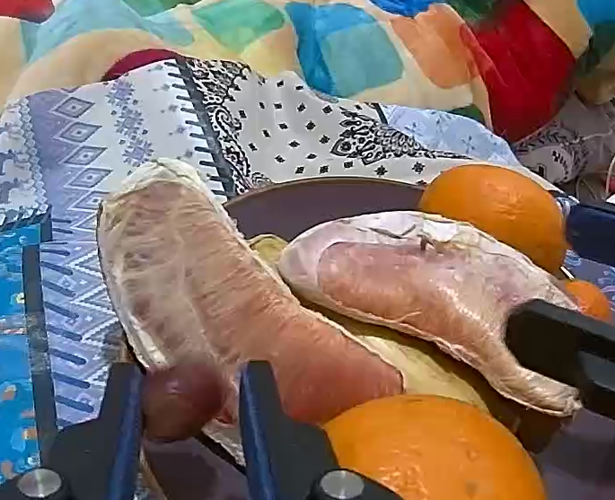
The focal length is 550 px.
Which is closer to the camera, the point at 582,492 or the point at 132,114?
the point at 582,492

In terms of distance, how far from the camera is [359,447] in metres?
0.106

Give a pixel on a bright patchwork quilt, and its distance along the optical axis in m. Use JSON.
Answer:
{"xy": [193, 21], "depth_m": 0.480}

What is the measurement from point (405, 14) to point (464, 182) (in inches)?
17.84

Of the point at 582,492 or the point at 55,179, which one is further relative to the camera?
the point at 55,179

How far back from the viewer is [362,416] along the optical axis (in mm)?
115

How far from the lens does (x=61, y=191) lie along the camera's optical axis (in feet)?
1.065

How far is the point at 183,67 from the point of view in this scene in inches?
13.98

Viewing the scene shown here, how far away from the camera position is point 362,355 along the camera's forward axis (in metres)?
0.147

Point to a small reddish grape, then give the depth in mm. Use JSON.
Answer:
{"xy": [184, 402], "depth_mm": 115}

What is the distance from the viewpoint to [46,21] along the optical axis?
394 mm

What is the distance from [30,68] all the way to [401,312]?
1.068 ft

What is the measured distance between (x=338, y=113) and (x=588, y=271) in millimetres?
200

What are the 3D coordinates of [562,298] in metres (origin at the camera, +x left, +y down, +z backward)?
(-0.079, 0.015, -0.157)

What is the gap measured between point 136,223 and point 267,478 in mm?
100

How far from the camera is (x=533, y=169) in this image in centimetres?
64.9

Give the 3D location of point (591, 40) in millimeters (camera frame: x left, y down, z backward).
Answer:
(-336, -229, -539)

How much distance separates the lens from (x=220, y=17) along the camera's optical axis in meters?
0.490

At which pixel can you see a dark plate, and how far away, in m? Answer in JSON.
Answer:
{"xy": [597, 469], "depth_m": 0.169}

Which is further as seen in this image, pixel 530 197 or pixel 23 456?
pixel 530 197
